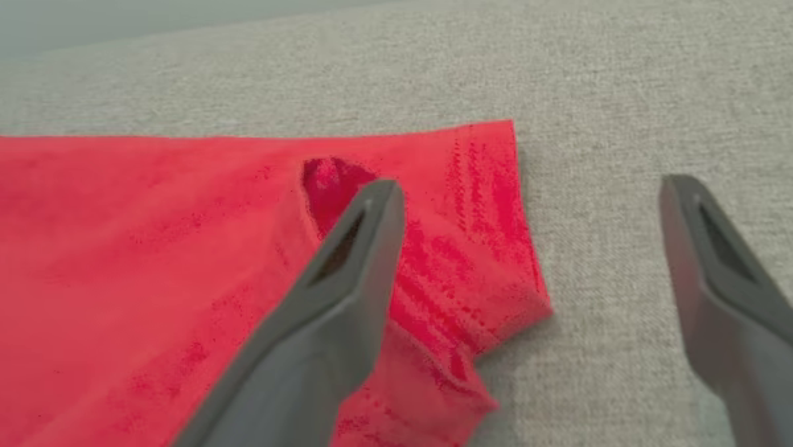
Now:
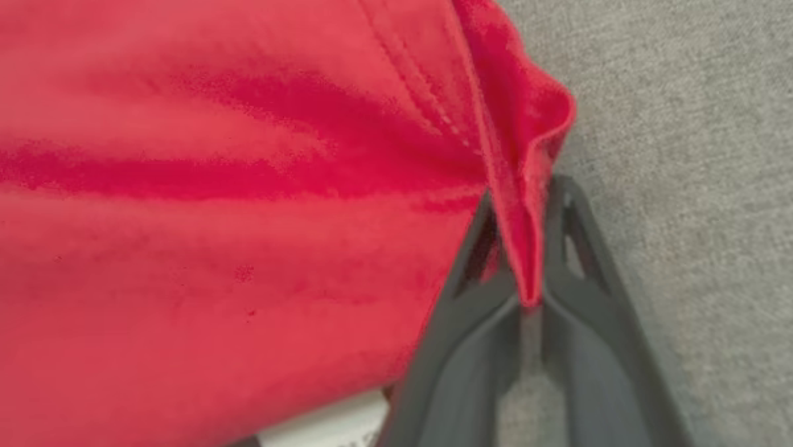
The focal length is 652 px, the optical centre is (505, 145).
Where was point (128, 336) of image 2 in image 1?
out of view
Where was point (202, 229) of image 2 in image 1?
out of view
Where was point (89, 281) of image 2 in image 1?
out of view
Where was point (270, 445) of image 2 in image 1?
out of view
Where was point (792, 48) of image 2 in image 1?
out of view
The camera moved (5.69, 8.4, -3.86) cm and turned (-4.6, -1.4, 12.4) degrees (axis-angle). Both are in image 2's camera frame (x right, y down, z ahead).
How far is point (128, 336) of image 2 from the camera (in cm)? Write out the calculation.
In image 1: out of view, so can't triangulate
Estimated depth ≈ 13.0 cm
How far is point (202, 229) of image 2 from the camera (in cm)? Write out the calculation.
In image 1: out of view, so can't triangulate
Estimated depth ≈ 13.4 cm
